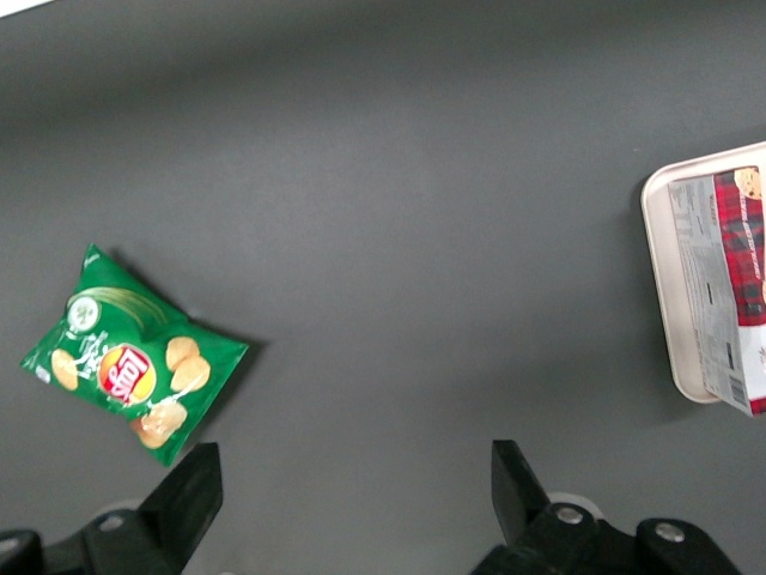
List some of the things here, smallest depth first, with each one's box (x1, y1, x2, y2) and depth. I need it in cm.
red and white box: [642, 143, 766, 416], 44.3 cm
green chip bag: [22, 244, 248, 465], 48.0 cm
beige plastic tray: [642, 143, 766, 404], 50.1 cm

